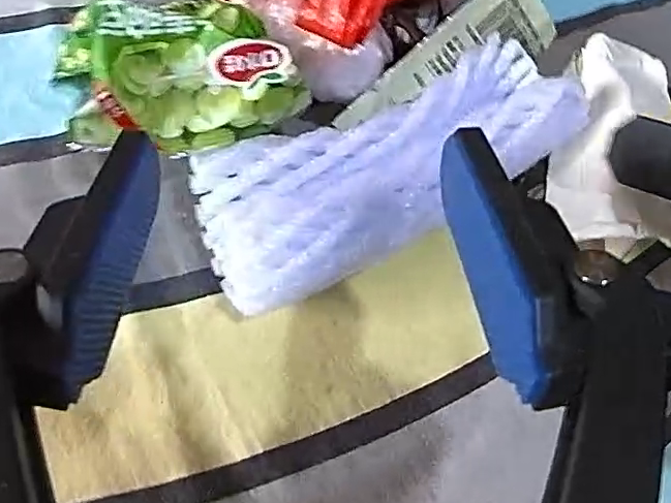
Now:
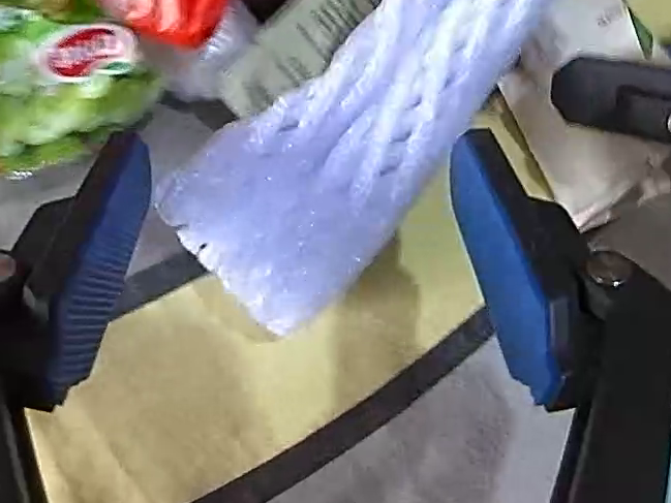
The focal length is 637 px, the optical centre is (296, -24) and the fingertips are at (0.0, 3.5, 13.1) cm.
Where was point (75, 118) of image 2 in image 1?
[233, 115]
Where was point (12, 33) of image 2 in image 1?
[189, 38]
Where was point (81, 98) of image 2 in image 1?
[240, 99]
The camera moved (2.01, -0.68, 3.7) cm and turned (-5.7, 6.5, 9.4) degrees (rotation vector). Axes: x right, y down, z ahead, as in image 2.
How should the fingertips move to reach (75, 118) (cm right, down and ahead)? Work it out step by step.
In image 1: (233, 115)
Lens distortion: too large to triangulate
Estimated depth ~ 12.6 cm
Right of the camera ~ -4.6 cm
Down from the camera ~ 3.0 cm
Offset = (right, down, depth) - fingertips = (-4.6, 3.0, 12.6) - (0.0, 3.5, 13.1) = (-4.6, -0.5, -0.5) cm
If I closed now, would that point be between the fingertips? maybe
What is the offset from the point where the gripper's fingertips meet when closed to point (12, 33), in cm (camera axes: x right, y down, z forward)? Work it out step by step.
In image 1: (189, 38)
Lens distortion: too large to triangulate
Estimated depth ~ 12.9 cm
Right of the camera ~ -6.2 cm
Down from the camera ~ 1.2 cm
Offset = (right, down, depth) - fingertips = (-6.2, 1.2, 12.9) - (0.0, 3.5, 13.1) = (-6.2, -2.3, -0.2) cm
If I closed now, would that point be between the fingertips? no
